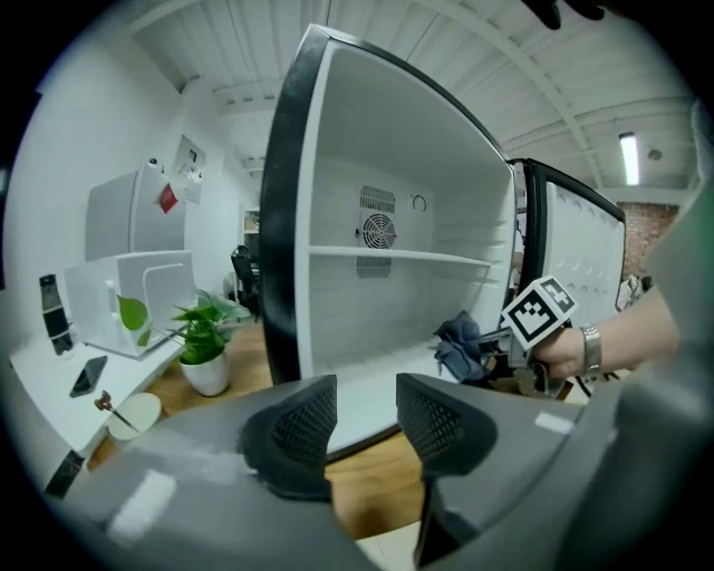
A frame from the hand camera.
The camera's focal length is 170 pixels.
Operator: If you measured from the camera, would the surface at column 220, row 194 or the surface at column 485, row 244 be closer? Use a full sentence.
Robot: The surface at column 220, row 194 and the surface at column 485, row 244 differ in depth, and the closer of them is the surface at column 485, row 244.
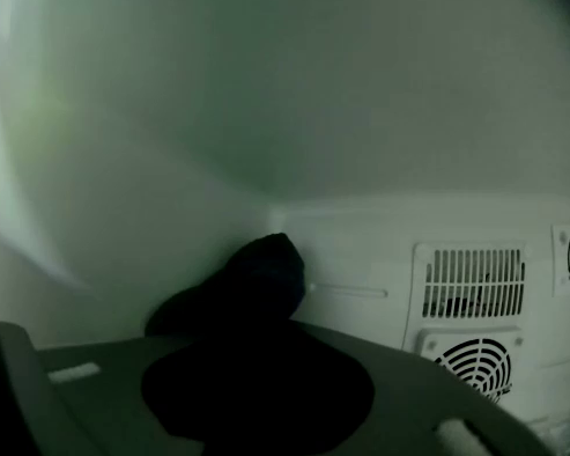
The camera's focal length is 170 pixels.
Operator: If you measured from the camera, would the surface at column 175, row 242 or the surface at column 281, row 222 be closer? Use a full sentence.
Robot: The surface at column 175, row 242 and the surface at column 281, row 222 differ in depth, and the closer of them is the surface at column 175, row 242.
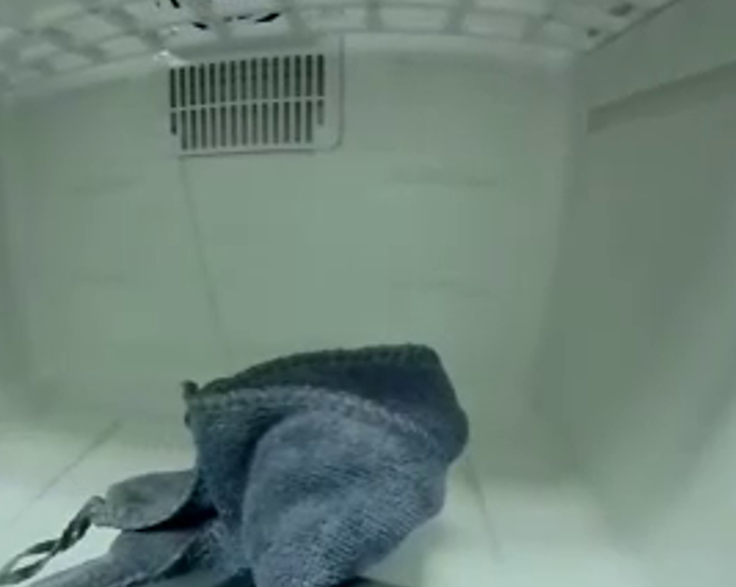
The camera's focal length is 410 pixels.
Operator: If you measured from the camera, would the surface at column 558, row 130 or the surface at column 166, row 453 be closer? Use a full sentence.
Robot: The surface at column 558, row 130 and the surface at column 166, row 453 differ in depth, and the closer of them is the surface at column 166, row 453.
